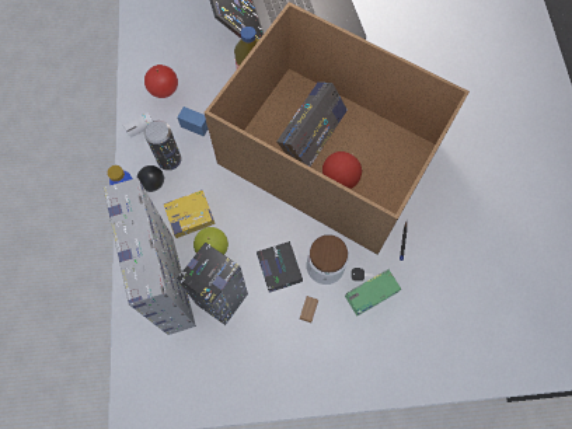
What depth does the camera see the surface at (37, 403) at?
a: 1.88 m
b: 1.12 m
c: 0.40 m
d: 0.66 m
Answer: a
Estimate depth: the block at (192, 121).
a: 0.61 m
b: 1.22 m
Answer: b
How far into the scene is the box at (279, 267), counting from the camera?
a: 0.26 m
b: 0.42 m
c: 1.13 m
d: 0.69 m
Answer: c
What depth does the camera see the surface at (509, 129) at?
a: 1.27 m
b: 0.15 m
c: 0.31 m
d: 0.63 m
Answer: a
What's the range from the camera to the surface at (265, 178)?
a: 0.64 m
b: 1.15 m
c: 0.35 m
d: 2.07 m
Answer: b
